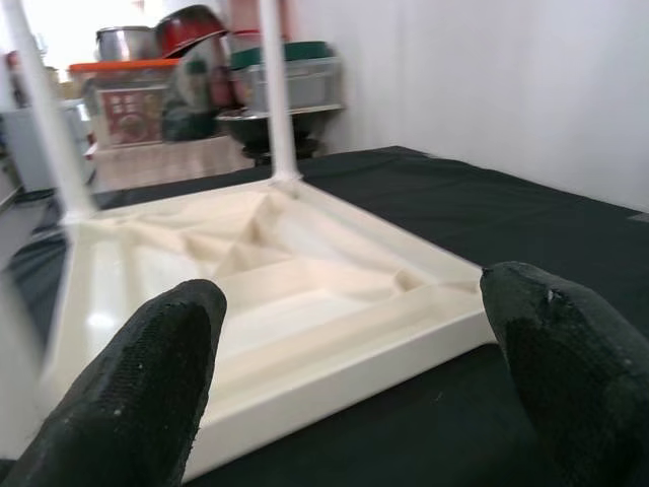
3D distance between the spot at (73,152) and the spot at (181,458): 620 millimetres.
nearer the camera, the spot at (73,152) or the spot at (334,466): The spot at (334,466).
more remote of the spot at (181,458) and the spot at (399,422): The spot at (399,422).
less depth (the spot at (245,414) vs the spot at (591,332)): The spot at (591,332).
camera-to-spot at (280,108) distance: 711 millimetres.
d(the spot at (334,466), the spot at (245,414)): 57 millimetres.
